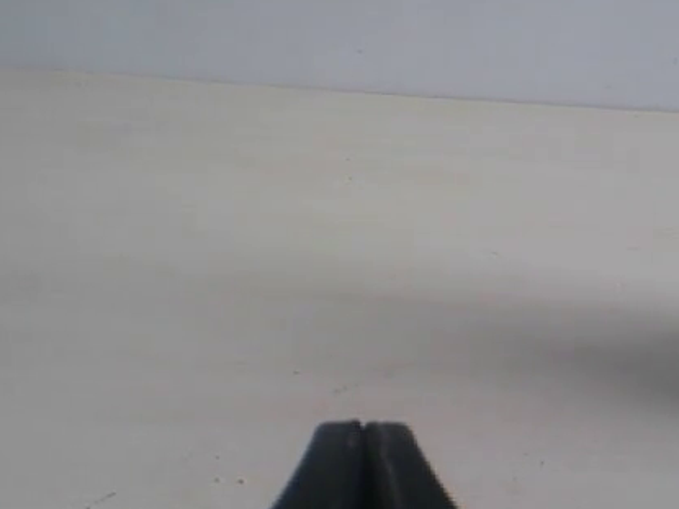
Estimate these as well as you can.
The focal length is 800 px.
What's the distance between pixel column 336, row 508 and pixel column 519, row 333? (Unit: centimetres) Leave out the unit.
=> 33.8
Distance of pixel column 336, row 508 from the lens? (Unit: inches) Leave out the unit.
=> 3.5
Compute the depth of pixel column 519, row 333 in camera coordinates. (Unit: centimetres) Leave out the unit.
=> 41.4
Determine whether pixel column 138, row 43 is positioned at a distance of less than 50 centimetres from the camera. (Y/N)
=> N
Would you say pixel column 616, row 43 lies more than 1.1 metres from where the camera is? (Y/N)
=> N
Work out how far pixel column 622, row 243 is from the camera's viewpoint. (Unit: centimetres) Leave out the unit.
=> 48.8
